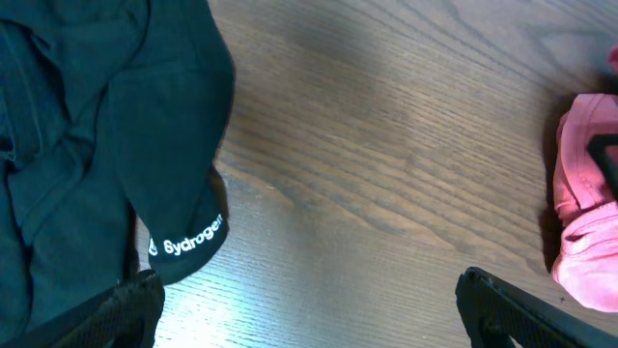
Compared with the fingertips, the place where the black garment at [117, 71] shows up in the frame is higher.
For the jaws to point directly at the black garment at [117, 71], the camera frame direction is up.
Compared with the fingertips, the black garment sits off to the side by 151 mm to the left.
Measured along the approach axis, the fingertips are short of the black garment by 181 mm.
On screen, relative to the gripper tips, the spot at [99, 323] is lower.
